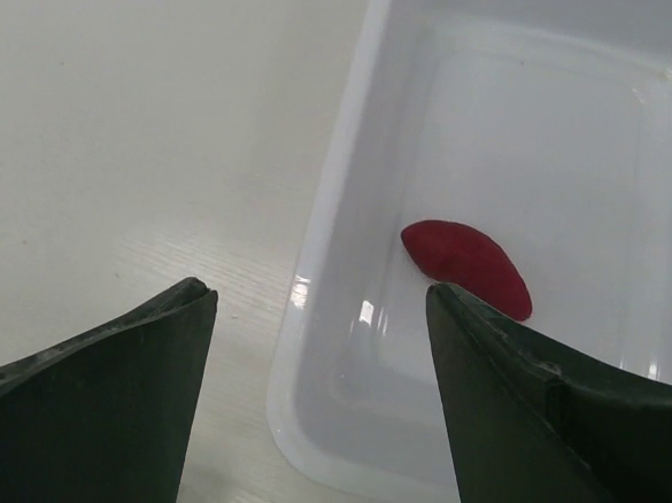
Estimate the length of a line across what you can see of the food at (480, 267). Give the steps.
True size: about 10.7 cm
Opposite edges: (404, 229), (528, 291)
Size in the image = sqrt((528 - 404)^2 + (291 - 229)^2) = 139 px
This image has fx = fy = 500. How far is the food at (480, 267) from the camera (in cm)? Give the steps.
Depth = focal length * true size / size in the image = 500 * 10.7 / 139 = 38.5 cm
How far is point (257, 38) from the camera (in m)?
0.477
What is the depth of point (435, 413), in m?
0.387
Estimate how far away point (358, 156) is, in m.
0.301
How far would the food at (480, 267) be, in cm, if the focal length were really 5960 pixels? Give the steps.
Depth = focal length * true size / size in the image = 5960 * 10.7 / 139 = 458.8 cm
